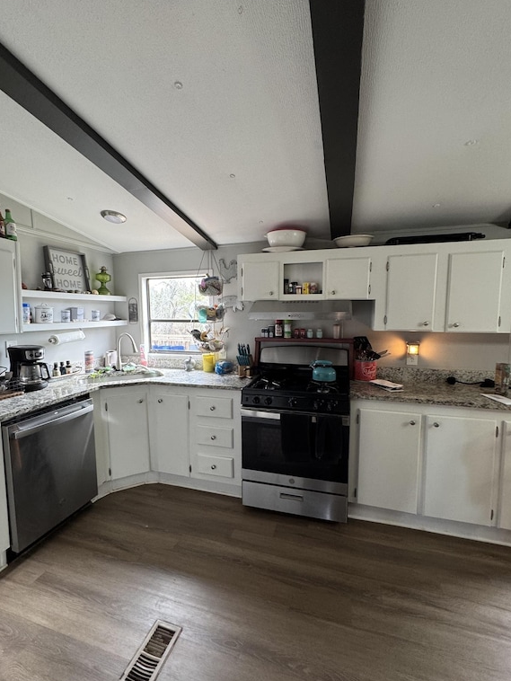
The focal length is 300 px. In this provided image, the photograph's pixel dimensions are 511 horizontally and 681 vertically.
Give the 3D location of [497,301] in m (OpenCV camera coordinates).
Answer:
(1.76, -0.29, 2.25)

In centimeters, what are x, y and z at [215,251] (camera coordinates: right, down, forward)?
(-42, -95, 321)

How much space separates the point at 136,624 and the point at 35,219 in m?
3.03

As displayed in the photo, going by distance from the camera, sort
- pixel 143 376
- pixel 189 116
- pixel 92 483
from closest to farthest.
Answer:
pixel 189 116 < pixel 92 483 < pixel 143 376

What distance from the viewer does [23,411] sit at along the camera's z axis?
1.88 metres

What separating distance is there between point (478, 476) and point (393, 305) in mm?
1324

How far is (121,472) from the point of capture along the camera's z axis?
267 cm

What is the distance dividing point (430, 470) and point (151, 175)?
112 inches

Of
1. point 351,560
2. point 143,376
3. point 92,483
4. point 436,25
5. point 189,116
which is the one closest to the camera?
point 436,25

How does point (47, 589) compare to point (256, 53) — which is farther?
point (47, 589)

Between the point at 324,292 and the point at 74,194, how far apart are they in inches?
85.0

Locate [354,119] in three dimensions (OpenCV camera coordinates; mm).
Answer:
(451, -1014, 1399)

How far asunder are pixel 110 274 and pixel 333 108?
305 centimetres

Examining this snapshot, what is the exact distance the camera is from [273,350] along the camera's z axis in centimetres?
296

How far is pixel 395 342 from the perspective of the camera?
2.79 m

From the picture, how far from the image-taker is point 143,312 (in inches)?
140

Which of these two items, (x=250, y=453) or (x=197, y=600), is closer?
(x=197, y=600)

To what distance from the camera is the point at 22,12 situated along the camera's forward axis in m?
1.17

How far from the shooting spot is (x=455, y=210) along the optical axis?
237 cm

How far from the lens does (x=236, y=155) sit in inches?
72.8

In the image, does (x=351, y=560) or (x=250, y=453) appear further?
(x=250, y=453)

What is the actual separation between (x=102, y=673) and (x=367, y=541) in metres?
1.68

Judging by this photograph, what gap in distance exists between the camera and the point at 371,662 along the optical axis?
4.53 feet
